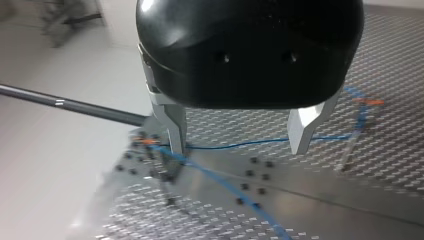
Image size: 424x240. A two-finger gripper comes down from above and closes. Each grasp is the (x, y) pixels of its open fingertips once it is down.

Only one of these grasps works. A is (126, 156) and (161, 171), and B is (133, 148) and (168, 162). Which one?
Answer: B

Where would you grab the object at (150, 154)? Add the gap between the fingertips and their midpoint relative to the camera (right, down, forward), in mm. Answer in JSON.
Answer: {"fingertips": [[130, 144], [174, 163]], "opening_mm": 79, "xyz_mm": [-90, 39, 436]}

